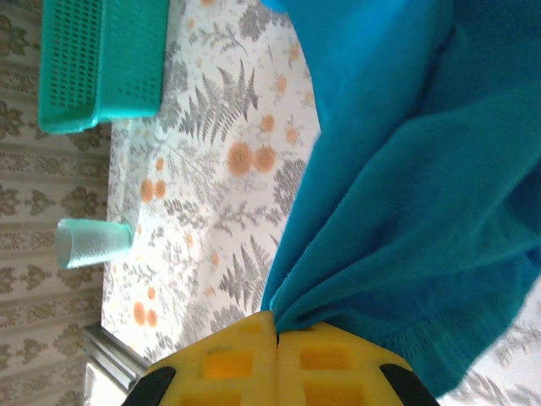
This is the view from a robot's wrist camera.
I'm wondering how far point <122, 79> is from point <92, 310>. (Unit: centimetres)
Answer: 50.8 centimetres
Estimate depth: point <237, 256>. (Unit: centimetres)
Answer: 39.2 centimetres
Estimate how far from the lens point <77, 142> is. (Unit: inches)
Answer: 25.6 inches
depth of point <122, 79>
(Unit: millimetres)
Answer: 438 millimetres
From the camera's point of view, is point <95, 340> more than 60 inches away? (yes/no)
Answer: no
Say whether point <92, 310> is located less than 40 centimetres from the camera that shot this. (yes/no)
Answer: no
